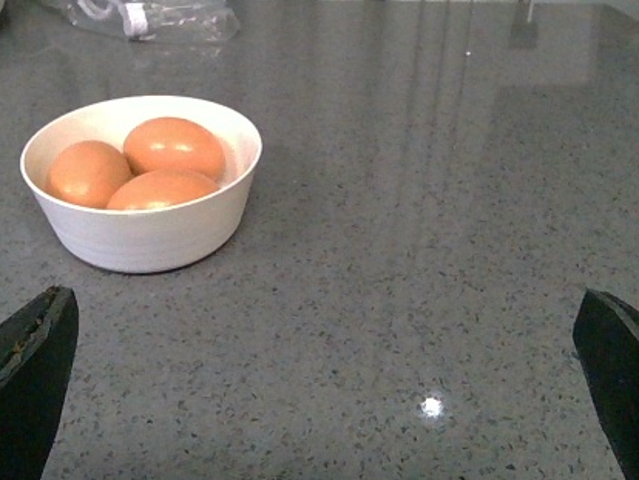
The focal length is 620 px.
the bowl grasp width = 10 cm
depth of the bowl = 27 cm
